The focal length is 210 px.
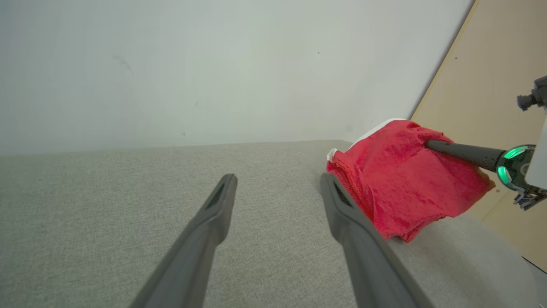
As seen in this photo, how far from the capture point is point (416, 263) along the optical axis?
225 millimetres

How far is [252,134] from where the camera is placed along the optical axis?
2.125 ft

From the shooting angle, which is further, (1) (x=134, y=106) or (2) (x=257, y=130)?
(2) (x=257, y=130)

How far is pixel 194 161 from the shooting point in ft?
0.982

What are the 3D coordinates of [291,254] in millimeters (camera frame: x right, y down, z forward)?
(19, 102, 199)

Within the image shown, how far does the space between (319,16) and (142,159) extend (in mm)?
553

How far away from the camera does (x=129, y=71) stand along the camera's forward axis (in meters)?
0.413

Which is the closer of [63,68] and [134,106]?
[63,68]

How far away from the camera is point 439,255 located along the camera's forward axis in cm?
24.2

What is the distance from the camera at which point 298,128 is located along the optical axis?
2.376ft

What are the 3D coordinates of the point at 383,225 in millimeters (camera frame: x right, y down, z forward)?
(126, 88, 235)

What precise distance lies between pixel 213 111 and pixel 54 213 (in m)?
0.407

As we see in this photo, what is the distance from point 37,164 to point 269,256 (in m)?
0.288

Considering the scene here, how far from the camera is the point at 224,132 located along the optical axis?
59.7 cm

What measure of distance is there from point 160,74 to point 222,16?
0.183 m

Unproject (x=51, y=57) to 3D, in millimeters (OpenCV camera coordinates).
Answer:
(-382, -156, 341)

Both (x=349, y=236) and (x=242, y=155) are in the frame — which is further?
(x=242, y=155)

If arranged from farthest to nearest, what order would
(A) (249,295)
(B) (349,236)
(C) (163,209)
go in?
(C) (163,209) > (A) (249,295) > (B) (349,236)

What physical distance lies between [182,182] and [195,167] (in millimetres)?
37

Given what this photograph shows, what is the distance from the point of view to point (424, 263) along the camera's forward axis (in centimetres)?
22.7

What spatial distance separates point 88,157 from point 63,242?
0.143 m

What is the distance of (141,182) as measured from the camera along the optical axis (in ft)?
0.773

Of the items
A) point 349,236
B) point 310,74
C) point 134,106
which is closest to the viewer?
point 349,236
